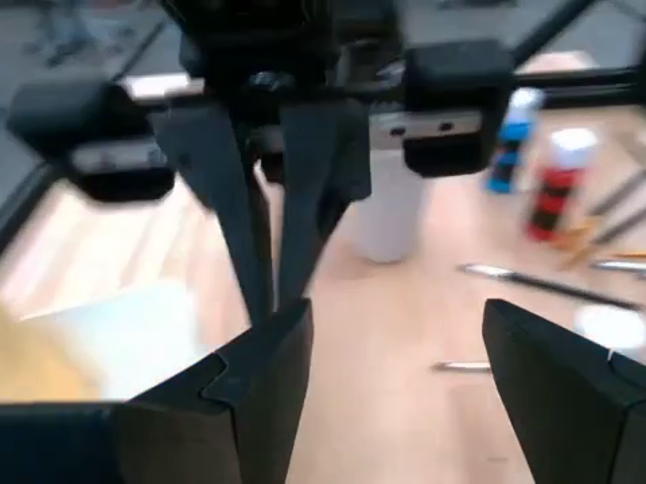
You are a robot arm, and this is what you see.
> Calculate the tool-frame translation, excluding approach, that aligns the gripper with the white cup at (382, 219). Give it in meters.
The gripper should go 0.005m to the right and 0.040m down.
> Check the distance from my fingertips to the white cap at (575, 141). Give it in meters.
It measures 0.293m.
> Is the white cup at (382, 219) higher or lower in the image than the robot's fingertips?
The white cup at (382, 219) is higher in the image.
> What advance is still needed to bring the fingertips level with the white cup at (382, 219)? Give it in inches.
Close to 8.8in.
